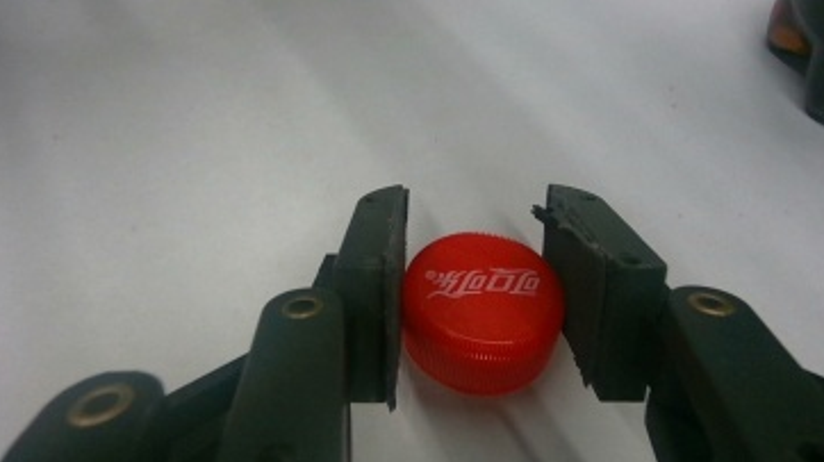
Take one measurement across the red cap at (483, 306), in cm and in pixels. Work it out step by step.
Physical span ≈ 2.6 cm
Edges: (483, 233), (483, 394)
Span in pixels = 394 - 233 = 161 px
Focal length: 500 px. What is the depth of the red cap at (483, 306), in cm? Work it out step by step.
Depth = focal length * physical span / span in pixels = 500 * 2.6 / 161 = 8.1 cm
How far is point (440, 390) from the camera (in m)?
0.096
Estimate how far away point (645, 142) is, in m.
0.122
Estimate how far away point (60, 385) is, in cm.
10.0
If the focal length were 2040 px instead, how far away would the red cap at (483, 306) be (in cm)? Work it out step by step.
Depth = focal length * physical span / span in pixels = 2040 * 2.6 / 161 = 32.9 cm
